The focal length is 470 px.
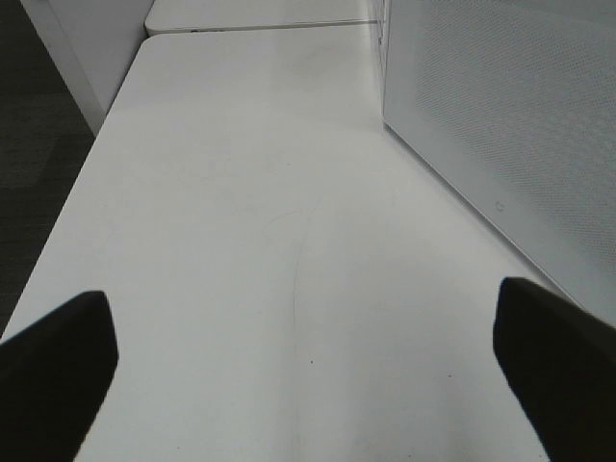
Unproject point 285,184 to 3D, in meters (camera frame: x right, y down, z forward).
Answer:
(-0.022, -0.027, 0.506)

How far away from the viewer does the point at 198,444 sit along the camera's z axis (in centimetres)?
34.3

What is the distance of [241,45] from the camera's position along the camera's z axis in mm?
696

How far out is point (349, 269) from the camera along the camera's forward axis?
16.93 inches

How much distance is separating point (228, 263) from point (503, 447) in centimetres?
26.3

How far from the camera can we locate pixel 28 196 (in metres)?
1.480

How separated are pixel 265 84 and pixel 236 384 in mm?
397

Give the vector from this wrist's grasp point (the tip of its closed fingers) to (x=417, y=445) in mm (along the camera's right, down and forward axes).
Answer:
(77, 131, 212)

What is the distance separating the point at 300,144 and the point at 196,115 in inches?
5.73

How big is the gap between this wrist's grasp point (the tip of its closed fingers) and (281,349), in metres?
0.277

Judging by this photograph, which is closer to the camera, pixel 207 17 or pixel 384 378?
pixel 384 378

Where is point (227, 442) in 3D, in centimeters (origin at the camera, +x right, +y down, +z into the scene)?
(-5.6, 16.6, 34.3)

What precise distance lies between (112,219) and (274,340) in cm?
22.2

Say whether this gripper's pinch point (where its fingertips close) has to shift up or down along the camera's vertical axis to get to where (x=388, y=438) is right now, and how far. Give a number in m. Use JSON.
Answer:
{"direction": "down", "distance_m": 0.129}

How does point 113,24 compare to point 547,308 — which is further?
point 113,24

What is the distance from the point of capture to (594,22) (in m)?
0.278

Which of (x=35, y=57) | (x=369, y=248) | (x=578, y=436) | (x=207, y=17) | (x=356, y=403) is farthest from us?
(x=35, y=57)

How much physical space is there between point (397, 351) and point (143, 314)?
218mm

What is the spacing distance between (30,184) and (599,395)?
1.710m

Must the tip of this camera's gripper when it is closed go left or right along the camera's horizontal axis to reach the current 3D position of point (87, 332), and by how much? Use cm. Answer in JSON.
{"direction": "left", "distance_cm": 4.9}

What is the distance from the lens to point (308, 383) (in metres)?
0.365

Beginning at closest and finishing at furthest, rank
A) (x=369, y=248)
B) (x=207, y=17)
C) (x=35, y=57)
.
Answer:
(x=369, y=248), (x=207, y=17), (x=35, y=57)

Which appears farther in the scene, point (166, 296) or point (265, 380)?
point (166, 296)

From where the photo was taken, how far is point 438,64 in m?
0.421

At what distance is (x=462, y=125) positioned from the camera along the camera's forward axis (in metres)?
0.424

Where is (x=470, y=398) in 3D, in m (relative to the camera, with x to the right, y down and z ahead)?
(0.120, 0.138, 0.350)

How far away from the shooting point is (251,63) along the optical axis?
2.176 ft
